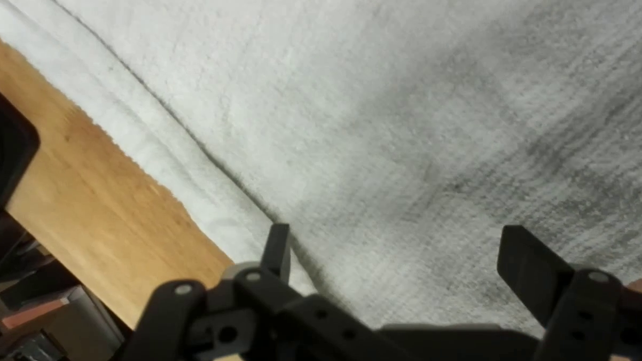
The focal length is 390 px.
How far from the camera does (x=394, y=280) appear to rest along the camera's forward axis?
209mm

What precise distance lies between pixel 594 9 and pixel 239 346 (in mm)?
170

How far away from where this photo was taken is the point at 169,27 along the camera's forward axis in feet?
0.64

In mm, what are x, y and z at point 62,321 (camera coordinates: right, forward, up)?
(-532, 805, -290)

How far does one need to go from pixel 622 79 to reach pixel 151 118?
21.2 centimetres

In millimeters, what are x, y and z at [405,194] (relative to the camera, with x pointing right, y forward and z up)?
(41, 191, -7)

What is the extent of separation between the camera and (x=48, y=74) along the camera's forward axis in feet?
0.70

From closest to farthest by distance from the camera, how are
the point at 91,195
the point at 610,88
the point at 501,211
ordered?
the point at 610,88 < the point at 501,211 < the point at 91,195

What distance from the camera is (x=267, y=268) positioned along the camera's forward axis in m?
0.12

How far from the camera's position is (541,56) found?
0.507ft

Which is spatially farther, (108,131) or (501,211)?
(108,131)

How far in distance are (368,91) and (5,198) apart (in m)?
0.26

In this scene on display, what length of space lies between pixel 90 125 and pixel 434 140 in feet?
0.66

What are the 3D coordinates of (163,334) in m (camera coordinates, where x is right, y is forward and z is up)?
(-0.036, 0.090, -0.036)

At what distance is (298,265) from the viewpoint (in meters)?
0.22

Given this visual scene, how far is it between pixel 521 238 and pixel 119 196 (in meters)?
0.23

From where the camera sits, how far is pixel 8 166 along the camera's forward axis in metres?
0.26

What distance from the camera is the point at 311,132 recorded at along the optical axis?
7.60 inches

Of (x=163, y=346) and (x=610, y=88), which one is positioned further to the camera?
(x=610, y=88)

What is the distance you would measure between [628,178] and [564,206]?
25 millimetres

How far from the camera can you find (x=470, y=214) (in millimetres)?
185

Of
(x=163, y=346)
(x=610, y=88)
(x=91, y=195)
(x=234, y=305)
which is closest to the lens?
(x=163, y=346)
